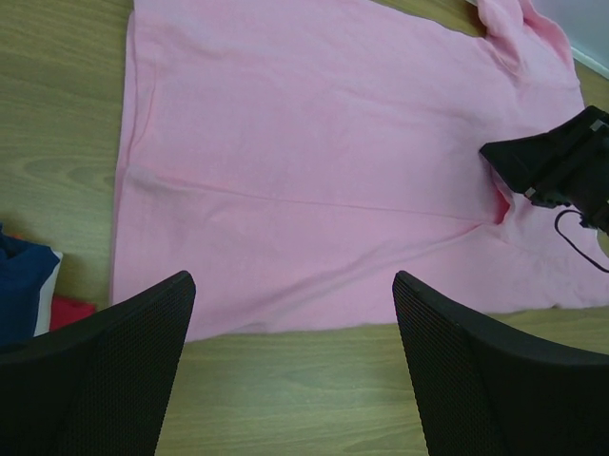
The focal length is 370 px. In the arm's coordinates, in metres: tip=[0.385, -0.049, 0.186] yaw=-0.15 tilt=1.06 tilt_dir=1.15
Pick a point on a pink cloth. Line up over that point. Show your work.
Pink cloth: at (301, 163)
Spot straight below the gripper: (208, 280)
Gap right in the image ≈ 0.081 m
Gap up in the image ≈ 0.107 m
Image right, in the arm's axes = (cos(yaw), sin(yaw)) = (cos(-0.15), sin(-0.15)) = (0.989, -0.149)
Image up, in the arm's axes = (-sin(yaw), cos(yaw)) = (0.149, 0.989)
Move = gap right · image right + gap up · image up = 0.081 · (0.989, -0.149) + 0.107 · (0.149, 0.989) = (0.096, 0.094) m
New position = tip + move = (0.385, -0.049) + (0.096, 0.094) = (0.481, 0.045) m
Length of the move = √(0.096² + 0.094²) = 0.134 m
Lined up before moving (within 0.02 m)? 0.134 ≥ 0.02, so no
